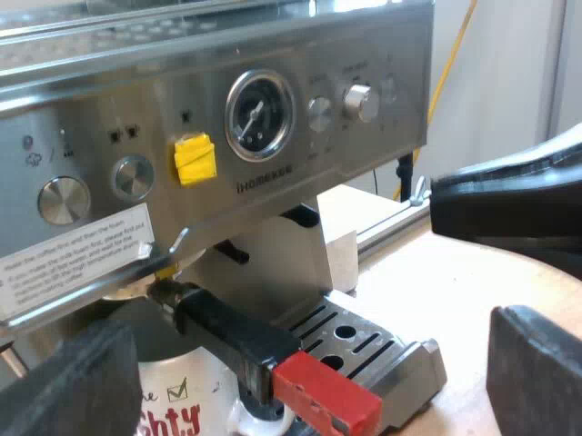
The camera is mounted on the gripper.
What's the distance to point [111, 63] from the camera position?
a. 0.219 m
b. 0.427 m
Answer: a
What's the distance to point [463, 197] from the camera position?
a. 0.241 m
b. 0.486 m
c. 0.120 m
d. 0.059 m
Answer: a
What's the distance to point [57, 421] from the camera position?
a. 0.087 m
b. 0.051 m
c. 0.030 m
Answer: a
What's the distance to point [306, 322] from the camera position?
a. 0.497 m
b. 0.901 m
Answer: a
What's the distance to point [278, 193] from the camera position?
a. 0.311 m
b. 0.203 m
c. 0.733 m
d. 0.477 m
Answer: a
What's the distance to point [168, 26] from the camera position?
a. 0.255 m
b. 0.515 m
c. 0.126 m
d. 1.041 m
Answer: a
